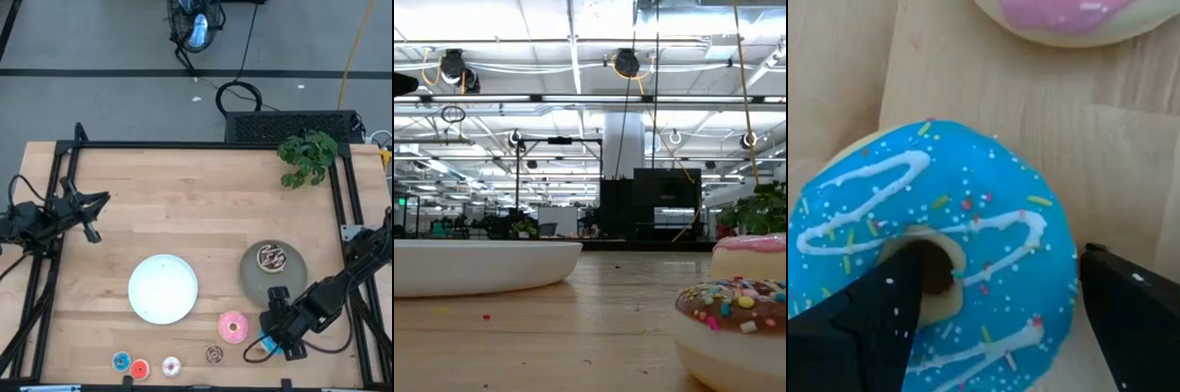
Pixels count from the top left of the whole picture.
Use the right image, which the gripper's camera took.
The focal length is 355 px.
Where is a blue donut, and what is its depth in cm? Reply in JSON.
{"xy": [976, 207], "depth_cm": 8.5}
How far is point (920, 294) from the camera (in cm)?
9.7
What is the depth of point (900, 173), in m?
0.087
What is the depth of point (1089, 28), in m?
0.087
